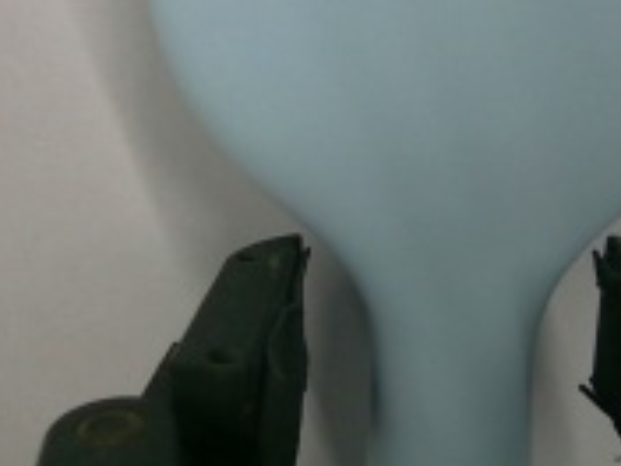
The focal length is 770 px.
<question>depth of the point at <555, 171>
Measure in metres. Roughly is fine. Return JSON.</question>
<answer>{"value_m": 0.07}</answer>
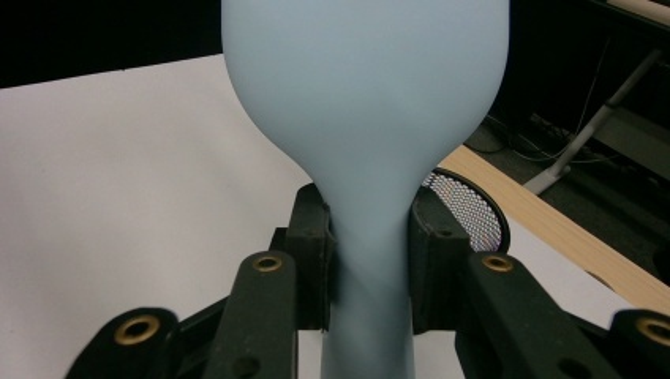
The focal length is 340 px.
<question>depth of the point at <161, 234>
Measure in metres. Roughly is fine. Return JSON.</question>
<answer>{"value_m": 0.28}</answer>
